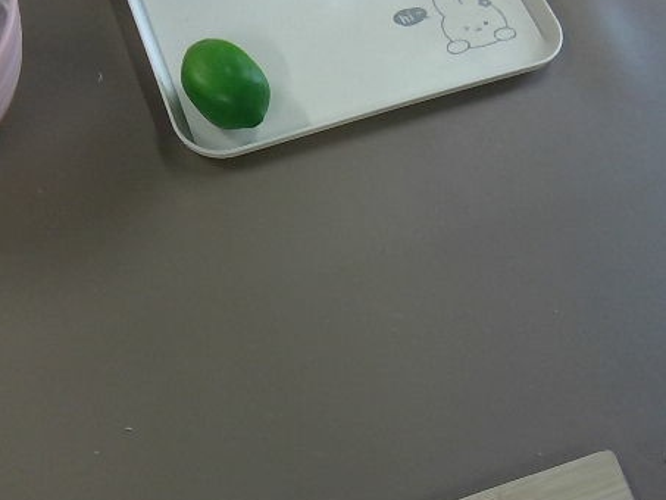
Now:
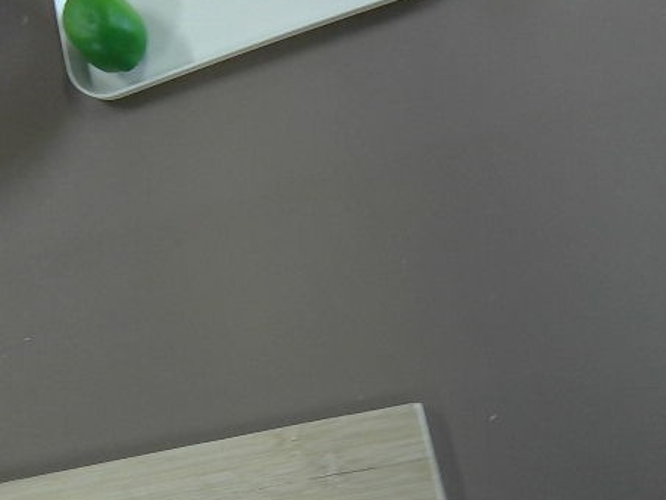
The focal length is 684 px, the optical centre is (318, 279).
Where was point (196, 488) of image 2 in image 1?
out of view
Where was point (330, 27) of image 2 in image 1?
[440, 100]
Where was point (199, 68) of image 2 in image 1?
[312, 131]
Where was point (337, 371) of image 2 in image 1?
[512, 430]
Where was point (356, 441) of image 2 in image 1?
out of view
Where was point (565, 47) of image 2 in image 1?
[653, 127]
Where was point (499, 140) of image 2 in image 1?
[617, 202]
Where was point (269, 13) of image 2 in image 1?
[381, 84]
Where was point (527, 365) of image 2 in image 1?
out of view
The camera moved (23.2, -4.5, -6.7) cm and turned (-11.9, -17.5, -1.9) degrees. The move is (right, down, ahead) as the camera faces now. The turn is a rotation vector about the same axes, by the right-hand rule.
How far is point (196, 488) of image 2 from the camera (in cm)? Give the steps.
Same point in image 1: out of view, so can't triangulate
Depth by eye ≈ 44.4 cm
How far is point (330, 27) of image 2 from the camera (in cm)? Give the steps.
Same point in image 1: (440, 100)
Lens distortion: small
With the camera's turn undone = (440, 100) rotated by (11.9, 17.5, 1.9) degrees = (709, -88)
Parallax in x = 709 - 330 = 379 px
Pixels from centre = 709 - 318 = 391 px
Depth = (focal length × move right - pixels from centre × move ahead) / parallax = (684 × 23.2 - 391 × (-6.7)) / 379 = (15868.8 - (-2619.7)) / 379 = 18488.5 / 379 = 48.8 cm
